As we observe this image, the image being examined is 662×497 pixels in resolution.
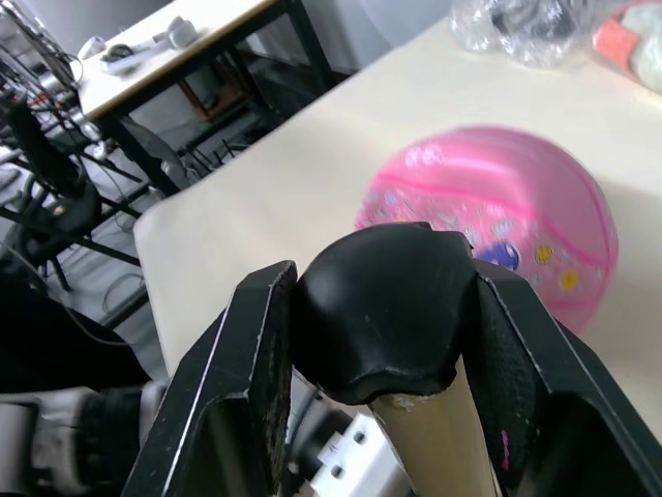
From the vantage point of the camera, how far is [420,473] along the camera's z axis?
4.11 inches

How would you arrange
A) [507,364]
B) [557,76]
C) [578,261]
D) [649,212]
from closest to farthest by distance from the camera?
[507,364], [578,261], [649,212], [557,76]

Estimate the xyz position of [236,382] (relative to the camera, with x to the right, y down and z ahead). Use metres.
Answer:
(-0.013, 0.020, 0.059)

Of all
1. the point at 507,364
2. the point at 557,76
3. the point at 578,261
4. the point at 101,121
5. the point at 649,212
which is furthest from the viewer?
the point at 101,121

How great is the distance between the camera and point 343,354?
75 mm

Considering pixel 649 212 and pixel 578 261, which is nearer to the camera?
pixel 578 261

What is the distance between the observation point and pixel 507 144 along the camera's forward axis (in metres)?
0.229

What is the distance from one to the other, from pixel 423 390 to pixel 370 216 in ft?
0.727

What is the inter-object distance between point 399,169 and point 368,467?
0.181m

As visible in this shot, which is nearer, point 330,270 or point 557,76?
point 330,270

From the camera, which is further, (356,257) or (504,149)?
(504,149)

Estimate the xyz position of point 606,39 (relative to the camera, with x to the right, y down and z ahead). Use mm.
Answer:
(331, -248, 472)

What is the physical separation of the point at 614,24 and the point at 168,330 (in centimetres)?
63.9

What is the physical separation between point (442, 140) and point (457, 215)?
0.181ft

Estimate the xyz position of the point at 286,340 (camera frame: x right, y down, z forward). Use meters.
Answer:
(-0.009, 0.019, 0.083)

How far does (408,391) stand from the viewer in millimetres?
72

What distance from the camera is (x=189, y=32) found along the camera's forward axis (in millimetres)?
1348

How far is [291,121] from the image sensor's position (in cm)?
74.6

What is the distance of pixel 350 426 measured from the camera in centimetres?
22.7

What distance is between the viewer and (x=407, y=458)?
10.3 centimetres

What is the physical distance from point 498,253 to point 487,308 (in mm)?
154

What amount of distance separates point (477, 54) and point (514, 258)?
517mm

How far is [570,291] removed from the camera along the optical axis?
0.722ft
